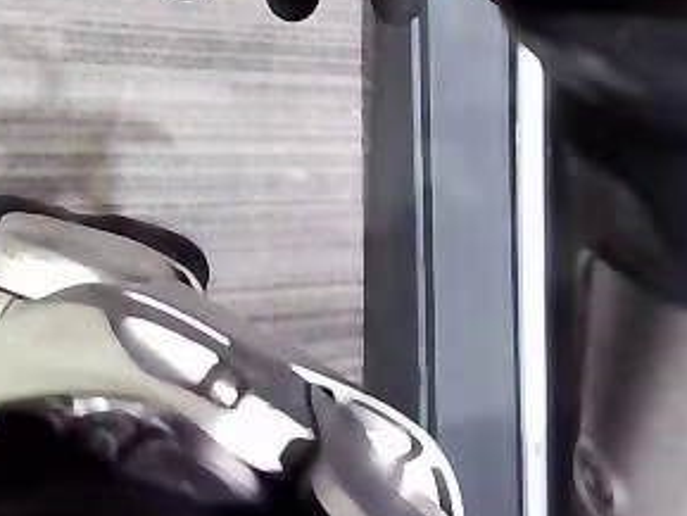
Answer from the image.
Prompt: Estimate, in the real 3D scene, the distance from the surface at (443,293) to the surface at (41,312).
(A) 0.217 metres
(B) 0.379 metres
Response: (B)

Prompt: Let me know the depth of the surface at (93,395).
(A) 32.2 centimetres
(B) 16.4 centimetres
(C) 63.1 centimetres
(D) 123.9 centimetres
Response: (B)

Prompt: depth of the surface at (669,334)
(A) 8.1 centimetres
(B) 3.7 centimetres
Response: (A)

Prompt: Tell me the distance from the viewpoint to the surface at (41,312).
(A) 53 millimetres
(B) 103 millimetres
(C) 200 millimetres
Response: (C)

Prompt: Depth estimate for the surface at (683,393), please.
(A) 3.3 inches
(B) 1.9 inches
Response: (A)

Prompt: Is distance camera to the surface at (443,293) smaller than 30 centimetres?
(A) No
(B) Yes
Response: (A)

